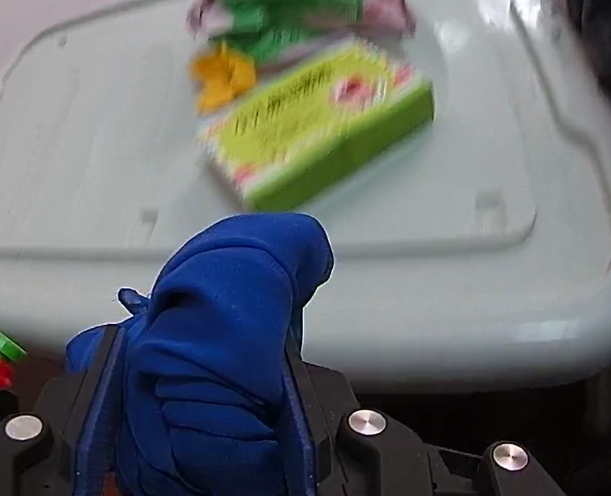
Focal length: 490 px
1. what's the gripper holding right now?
a bunched blue cloth
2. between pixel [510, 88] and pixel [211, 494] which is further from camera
Pixel [510, 88]
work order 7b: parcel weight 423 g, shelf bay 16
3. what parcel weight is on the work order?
423 g
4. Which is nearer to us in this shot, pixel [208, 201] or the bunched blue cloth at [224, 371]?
The bunched blue cloth at [224, 371]
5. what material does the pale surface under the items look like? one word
plastic
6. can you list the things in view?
blue cloth, green and yellow box, small yellow object, green and pink item, pale plastic lid
